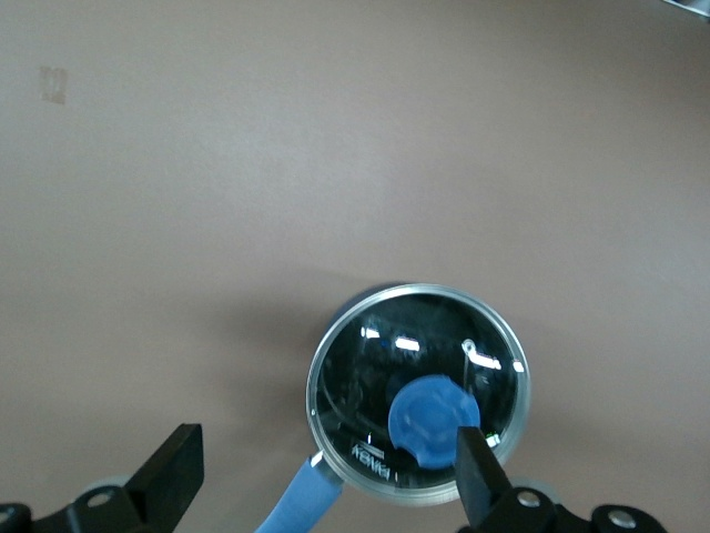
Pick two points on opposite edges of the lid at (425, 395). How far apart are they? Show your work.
Actual size ≈ 17.8 cm
Edge pixels: (313, 360), (522, 426)
Size in the image = √((522 - 313)² + (426 - 360)²) = 219 px
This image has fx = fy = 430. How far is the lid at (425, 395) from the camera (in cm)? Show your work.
Depth = focal length · actual size / size in the image = 430 · 17.8 / 219 = 34.9 cm
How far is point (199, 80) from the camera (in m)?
0.376
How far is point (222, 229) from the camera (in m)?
0.388
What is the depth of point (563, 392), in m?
0.427
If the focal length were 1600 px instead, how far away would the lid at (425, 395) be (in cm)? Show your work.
Depth = focal length · actual size / size in the image = 1600 · 17.8 / 219 = 130.0 cm
